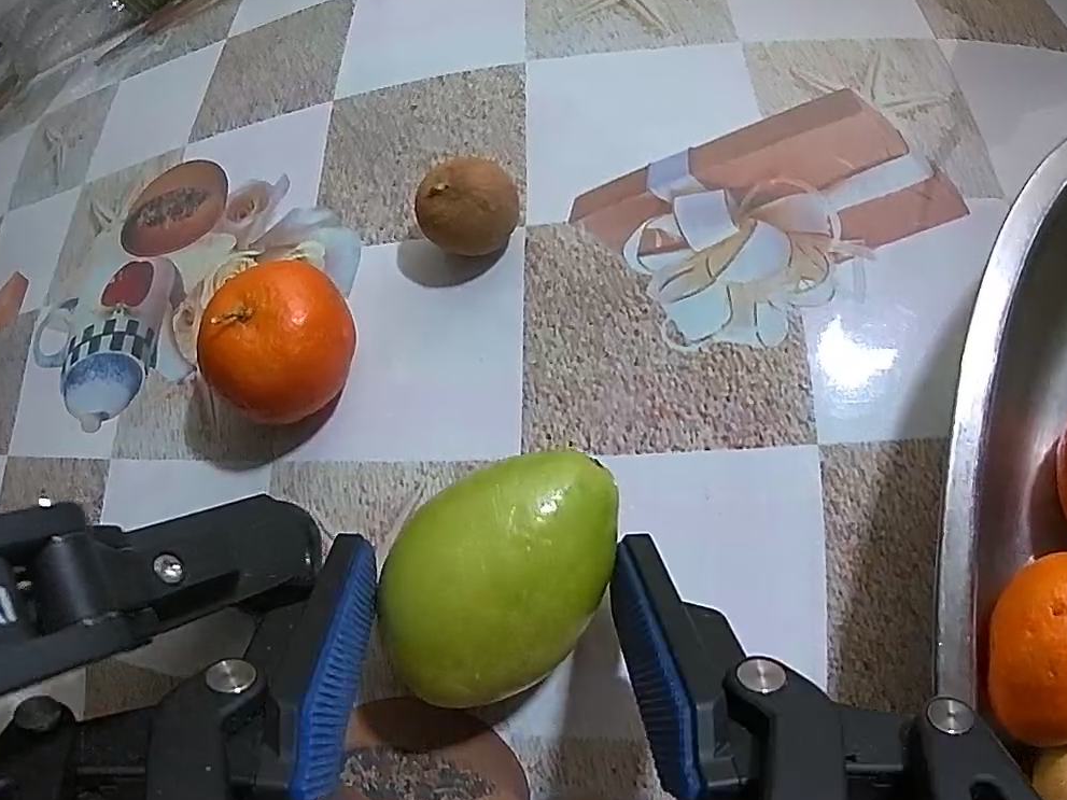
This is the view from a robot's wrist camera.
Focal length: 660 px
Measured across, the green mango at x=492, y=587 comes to 4.7 cm.
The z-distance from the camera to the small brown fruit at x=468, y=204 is 15.0 cm.
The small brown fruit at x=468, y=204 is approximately 2.5 cm in width.
